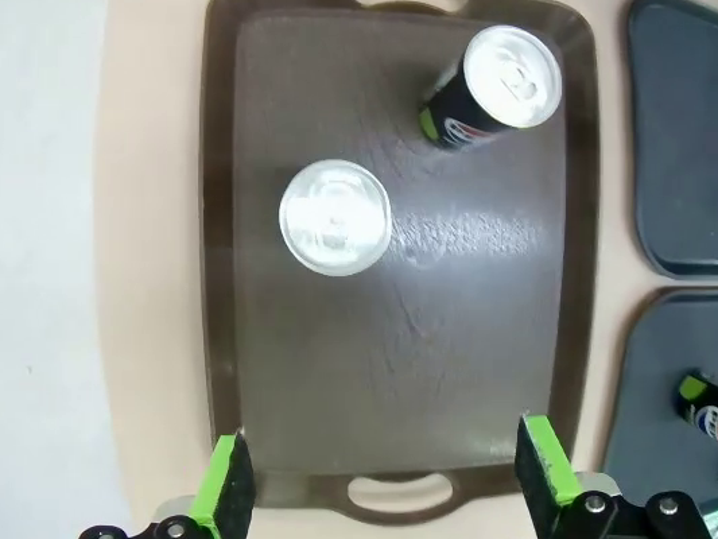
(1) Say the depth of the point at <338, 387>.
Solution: It's 35.7 cm away.
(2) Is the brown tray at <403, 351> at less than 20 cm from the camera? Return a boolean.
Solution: False
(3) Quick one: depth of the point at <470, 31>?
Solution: 32.9 cm from the camera.
